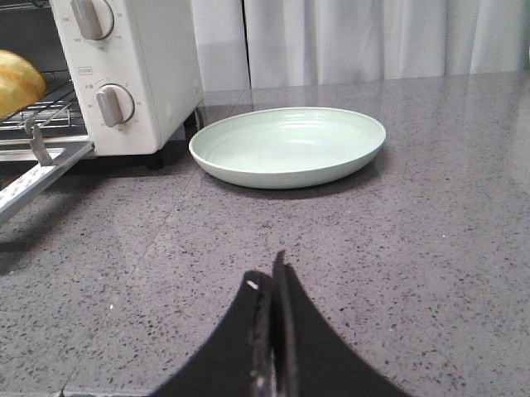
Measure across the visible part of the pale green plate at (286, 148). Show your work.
Physical size ≈ 17.8 cm
Edges: (194, 157), (384, 138)
Size in pixels = √((384 − 194)² + (157 − 138)²) = 191 px
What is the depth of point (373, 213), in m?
0.315
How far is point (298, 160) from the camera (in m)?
0.417
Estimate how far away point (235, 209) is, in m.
0.340
